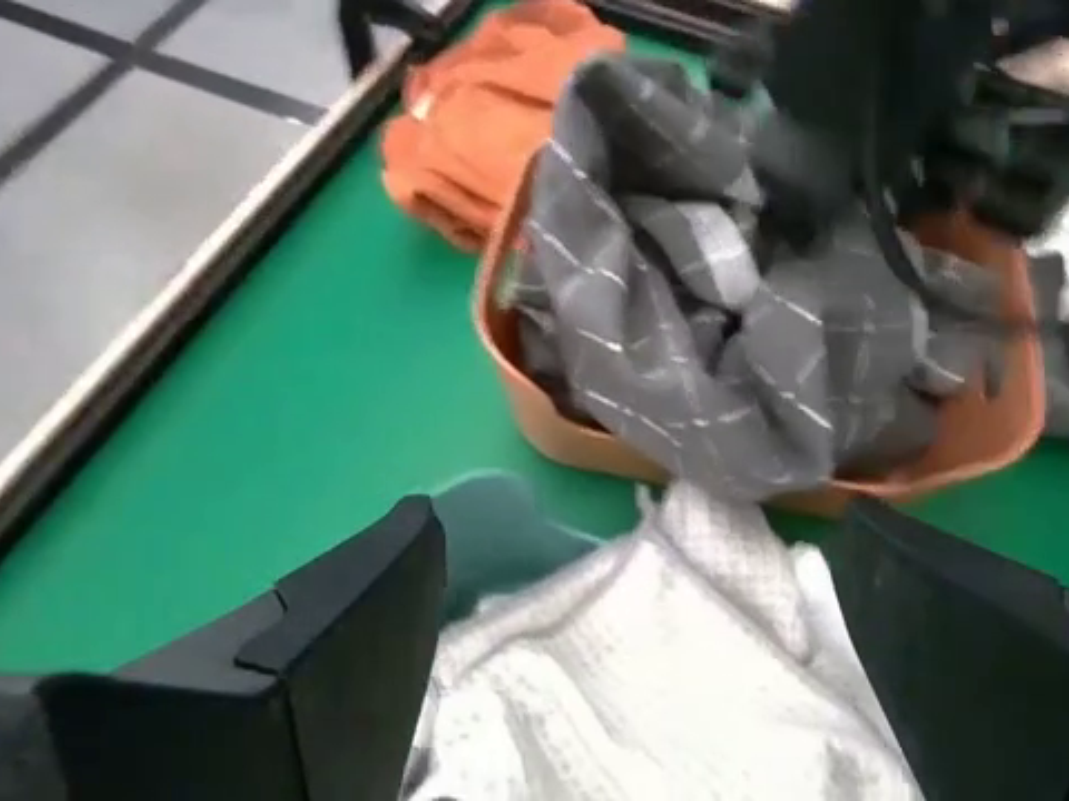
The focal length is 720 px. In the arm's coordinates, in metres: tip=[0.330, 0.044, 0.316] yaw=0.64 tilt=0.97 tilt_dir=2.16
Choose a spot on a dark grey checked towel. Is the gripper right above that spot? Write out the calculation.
Dark grey checked towel: at (742, 334)
Spot straight below the gripper: (569, 759)
Error right in the picture: about 0.073 m
Error up in the picture: about 0.160 m
Picture right, in the arm's axes = (cos(yaw), sin(yaw)) = (cos(0.64), sin(0.64)) = (0.802, 0.597)
Picture up, in the arm's axes = (-sin(yaw), cos(yaw)) = (-0.597, 0.802)
Move = error right * picture right + error up * picture up = 0.073 * (0.802, 0.597) + 0.160 * (-0.597, 0.802) = (-0.037, 0.172) m
Target = tip + move = (0.330, 0.044) + (-0.037, 0.172) = (0.293, 0.216) m
Length of the move = sqrt((-0.037)^2 + 0.172^2) = 0.176 m
Lined up (within 0.02 m)? 0.176 >= 0.02, so no
